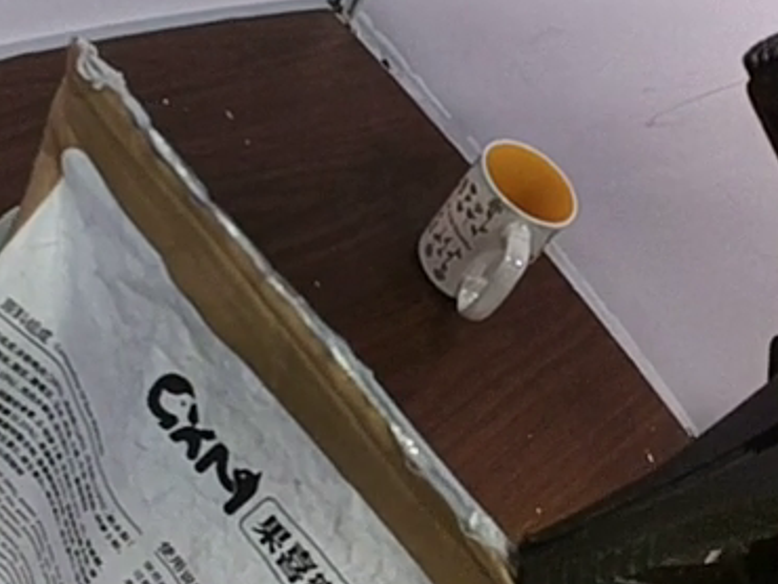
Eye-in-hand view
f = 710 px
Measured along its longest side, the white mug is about 14.0 centimetres.
